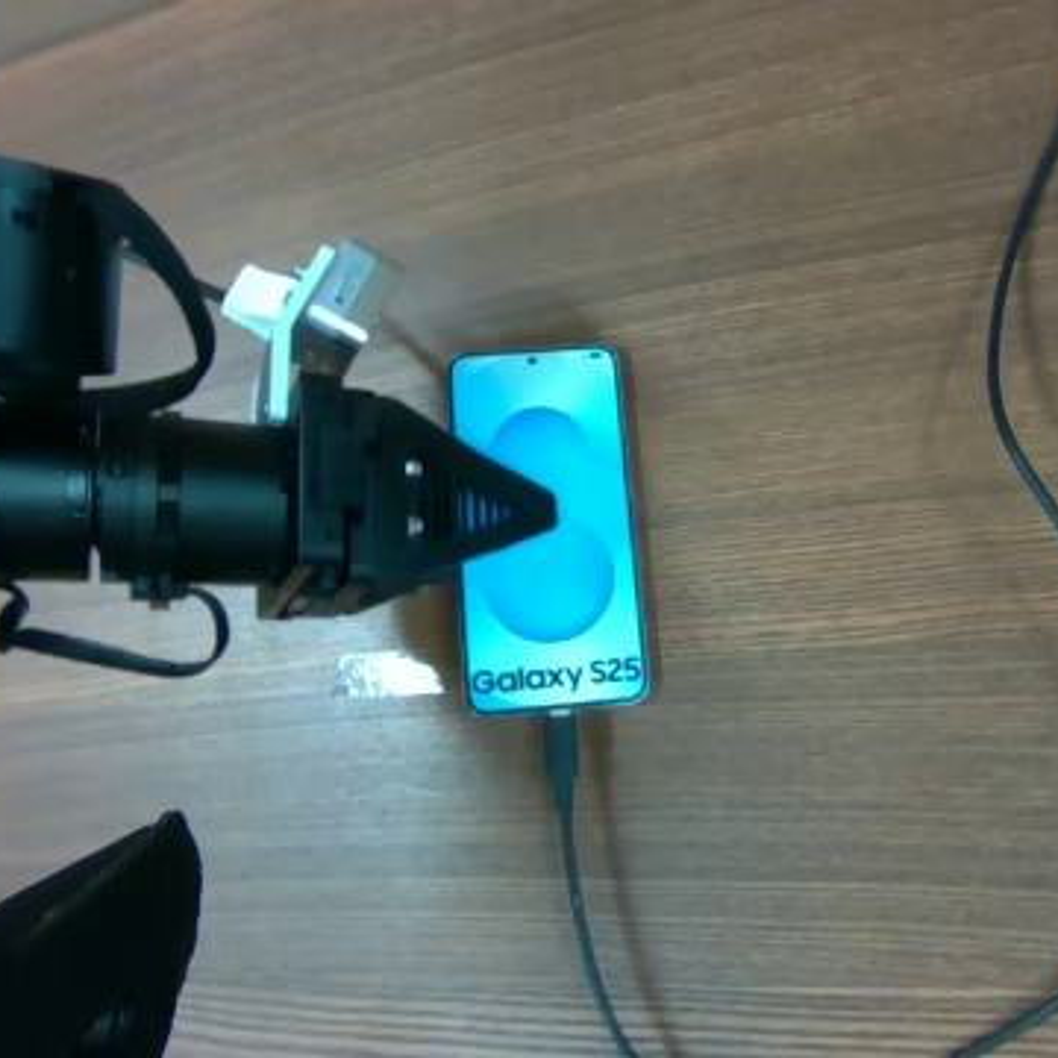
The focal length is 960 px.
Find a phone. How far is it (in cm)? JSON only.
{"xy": [556, 645], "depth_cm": 36.1}
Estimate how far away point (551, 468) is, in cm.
37.4
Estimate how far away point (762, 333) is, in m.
0.380
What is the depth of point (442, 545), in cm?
31.8
